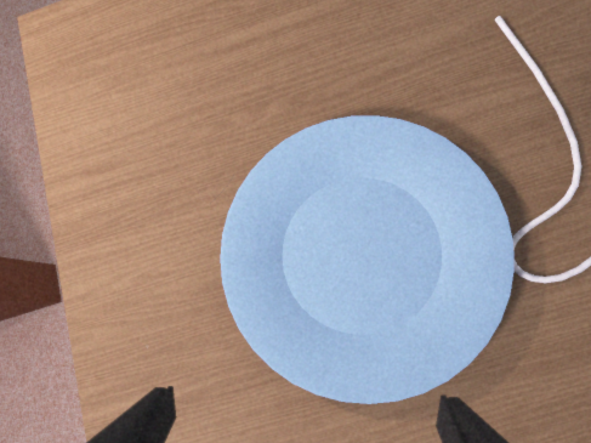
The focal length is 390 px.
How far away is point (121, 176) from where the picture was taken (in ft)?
1.12

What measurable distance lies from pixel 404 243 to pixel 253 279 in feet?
0.38

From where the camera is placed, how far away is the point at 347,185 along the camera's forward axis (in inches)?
11.93

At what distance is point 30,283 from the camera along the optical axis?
1.21 m

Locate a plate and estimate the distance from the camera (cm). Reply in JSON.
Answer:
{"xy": [367, 259], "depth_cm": 28.8}

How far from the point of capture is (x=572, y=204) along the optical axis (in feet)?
0.91

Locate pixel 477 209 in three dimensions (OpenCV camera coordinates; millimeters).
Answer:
(130, -8, 274)

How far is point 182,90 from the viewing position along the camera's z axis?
34.9 centimetres

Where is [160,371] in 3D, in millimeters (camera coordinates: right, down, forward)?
(-104, 117, 298)

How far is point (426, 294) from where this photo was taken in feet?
0.91

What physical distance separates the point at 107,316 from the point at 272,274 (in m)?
0.14

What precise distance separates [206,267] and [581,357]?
27.7 cm

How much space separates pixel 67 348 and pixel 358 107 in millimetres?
1343

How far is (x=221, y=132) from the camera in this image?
334 millimetres

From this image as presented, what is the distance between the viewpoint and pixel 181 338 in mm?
301
